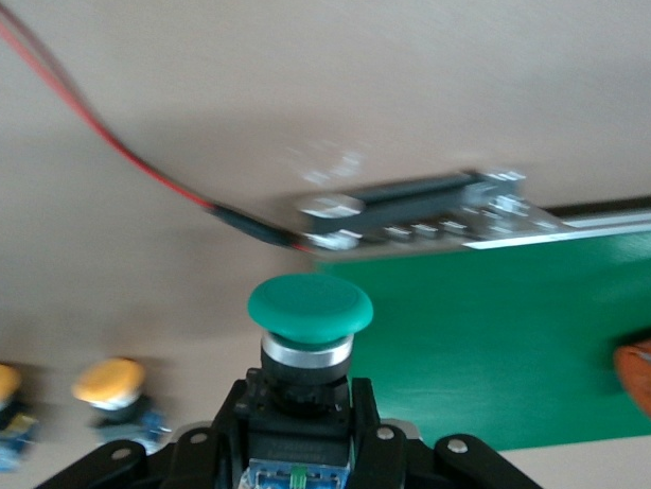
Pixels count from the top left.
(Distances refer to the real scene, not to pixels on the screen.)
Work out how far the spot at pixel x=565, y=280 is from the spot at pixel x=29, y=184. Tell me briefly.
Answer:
Around 32 cm, point to point.
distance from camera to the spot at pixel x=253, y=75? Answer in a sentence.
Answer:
Its depth is about 24 cm.
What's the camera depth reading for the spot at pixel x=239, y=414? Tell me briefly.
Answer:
Estimated at 13 cm.
